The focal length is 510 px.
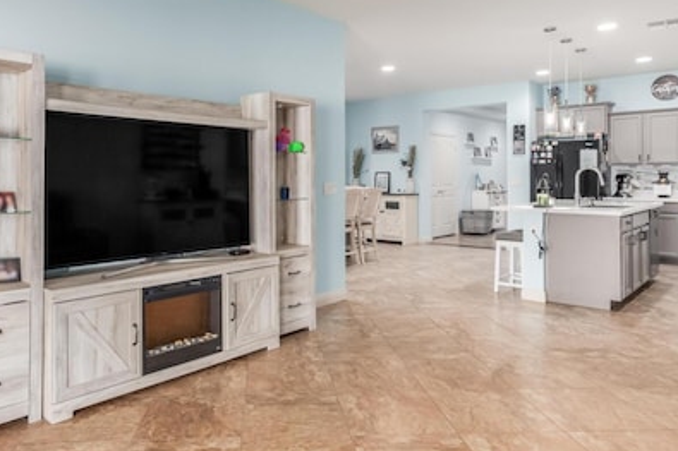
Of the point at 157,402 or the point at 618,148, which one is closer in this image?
the point at 157,402

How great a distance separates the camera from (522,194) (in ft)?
28.6

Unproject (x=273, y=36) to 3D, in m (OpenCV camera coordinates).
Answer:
(-0.57, -1.62, 4.19)

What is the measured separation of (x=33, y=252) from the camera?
2.44 meters

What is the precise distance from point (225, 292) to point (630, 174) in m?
7.32

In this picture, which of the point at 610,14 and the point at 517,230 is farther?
the point at 517,230

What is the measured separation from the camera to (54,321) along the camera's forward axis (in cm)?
245

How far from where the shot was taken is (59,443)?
234cm

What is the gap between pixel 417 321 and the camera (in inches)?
177

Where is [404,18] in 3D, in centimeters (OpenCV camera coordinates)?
(61, -200, 484)

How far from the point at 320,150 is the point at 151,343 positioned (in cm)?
239

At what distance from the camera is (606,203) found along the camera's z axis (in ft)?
20.5

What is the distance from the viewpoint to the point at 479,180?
11595 millimetres

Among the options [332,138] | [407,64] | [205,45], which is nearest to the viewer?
[205,45]

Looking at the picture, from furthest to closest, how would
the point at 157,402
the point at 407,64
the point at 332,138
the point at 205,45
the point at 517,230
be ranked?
the point at 407,64 → the point at 517,230 → the point at 332,138 → the point at 205,45 → the point at 157,402

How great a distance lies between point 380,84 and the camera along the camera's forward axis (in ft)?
28.0

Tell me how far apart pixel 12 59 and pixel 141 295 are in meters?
1.41

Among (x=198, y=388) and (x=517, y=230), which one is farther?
(x=517, y=230)

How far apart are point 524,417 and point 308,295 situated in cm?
177

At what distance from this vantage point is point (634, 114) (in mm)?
8004

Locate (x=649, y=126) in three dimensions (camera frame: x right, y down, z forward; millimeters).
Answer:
(4461, -1489, 7894)

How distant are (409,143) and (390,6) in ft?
17.4

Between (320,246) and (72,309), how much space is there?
102 inches
